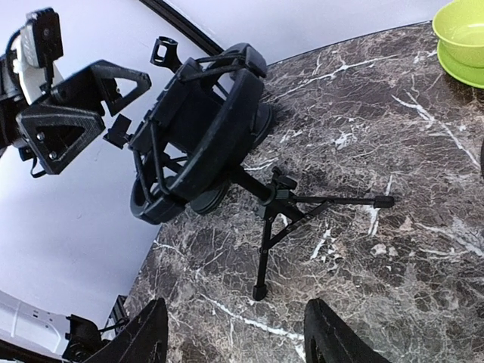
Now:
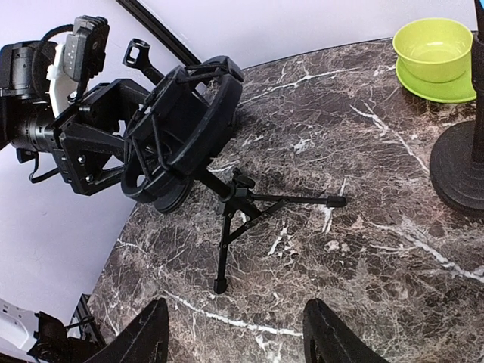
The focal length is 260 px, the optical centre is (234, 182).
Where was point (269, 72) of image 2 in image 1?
[304, 64]
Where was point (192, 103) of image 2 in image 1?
moved
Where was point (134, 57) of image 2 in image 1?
[162, 55]
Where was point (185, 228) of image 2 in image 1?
[223, 230]
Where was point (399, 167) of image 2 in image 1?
[448, 162]
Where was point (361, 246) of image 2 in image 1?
[409, 251]
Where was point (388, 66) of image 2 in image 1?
[428, 51]
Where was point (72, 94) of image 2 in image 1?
moved
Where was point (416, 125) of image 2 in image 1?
[463, 116]
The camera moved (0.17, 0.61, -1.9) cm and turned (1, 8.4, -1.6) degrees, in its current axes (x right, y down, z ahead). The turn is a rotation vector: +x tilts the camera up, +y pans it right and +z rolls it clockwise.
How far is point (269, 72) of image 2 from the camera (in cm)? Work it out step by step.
In image 1: (304, 64)
Lens distortion: too large to triangulate
Estimated depth ≈ 52.8 cm
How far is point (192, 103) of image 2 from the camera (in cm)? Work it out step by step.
In image 1: it moved, so can't triangulate
Estimated depth ≈ 16.5 cm
